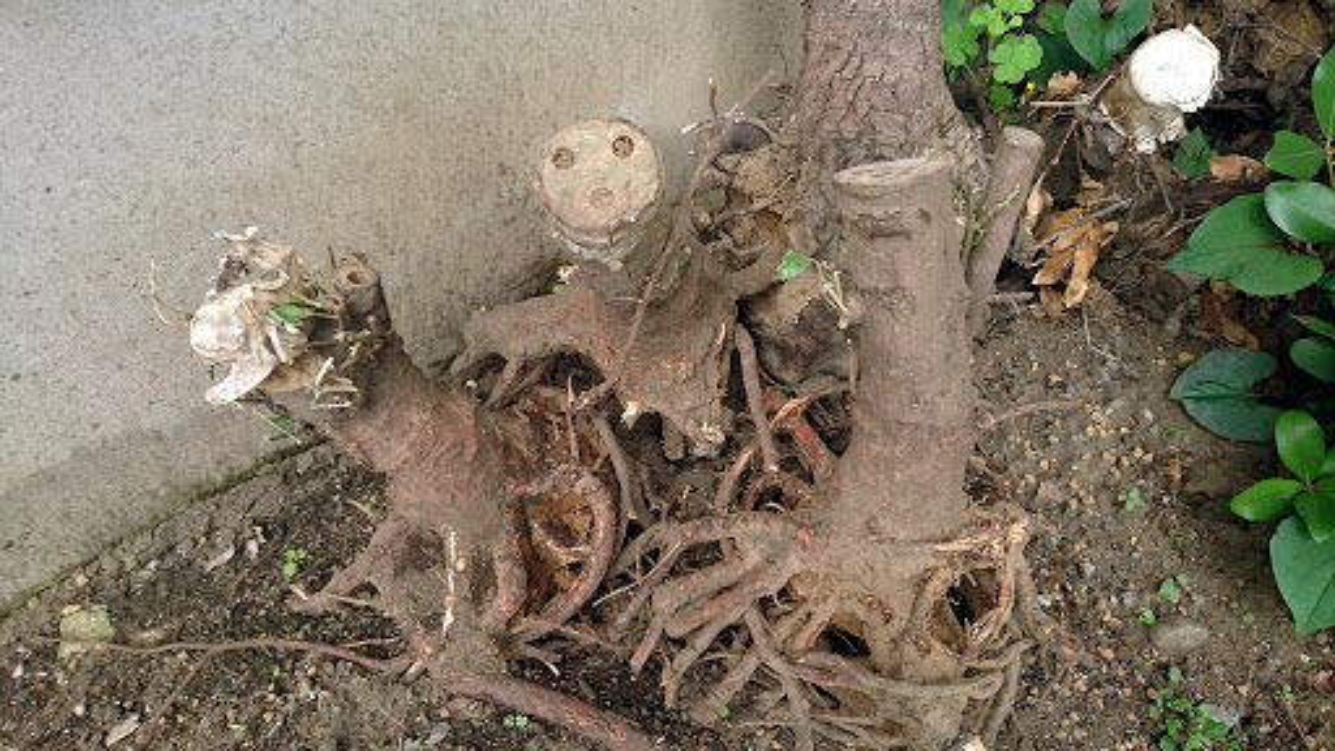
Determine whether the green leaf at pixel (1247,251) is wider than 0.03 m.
Yep.

